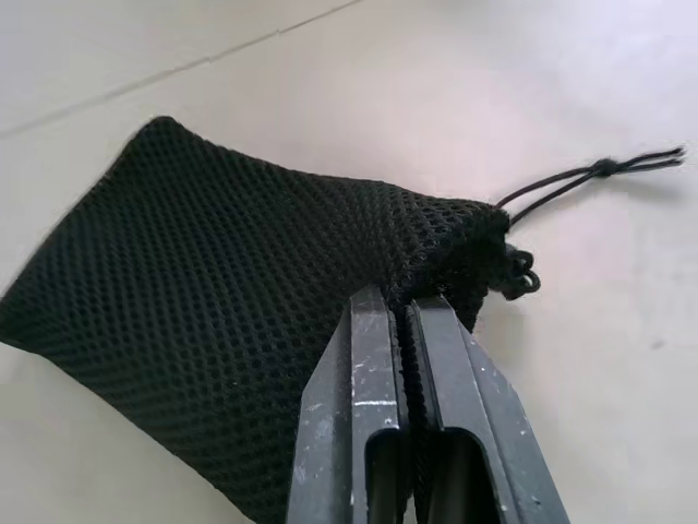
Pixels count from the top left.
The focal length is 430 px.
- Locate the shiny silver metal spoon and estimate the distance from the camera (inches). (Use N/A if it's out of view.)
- N/A
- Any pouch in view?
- yes
